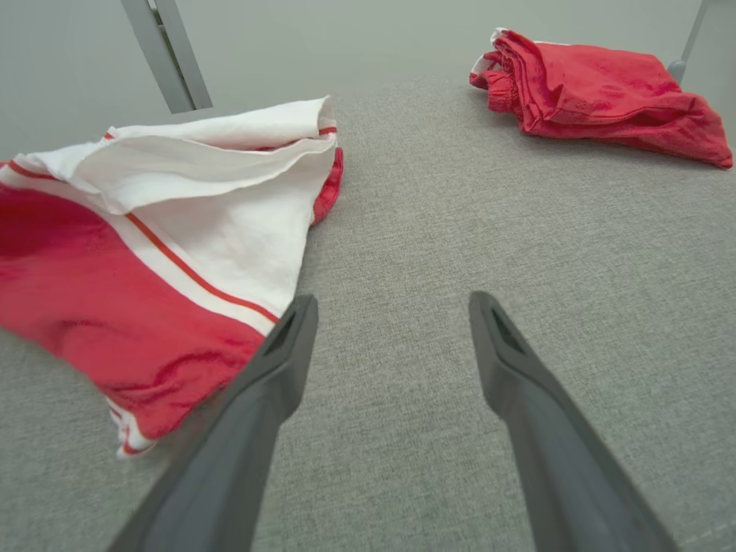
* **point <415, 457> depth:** 0.14 m
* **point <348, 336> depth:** 0.18 m
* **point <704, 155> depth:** 0.24 m
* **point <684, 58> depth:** 0.76 m
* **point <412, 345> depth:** 0.17 m
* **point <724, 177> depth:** 0.24 m
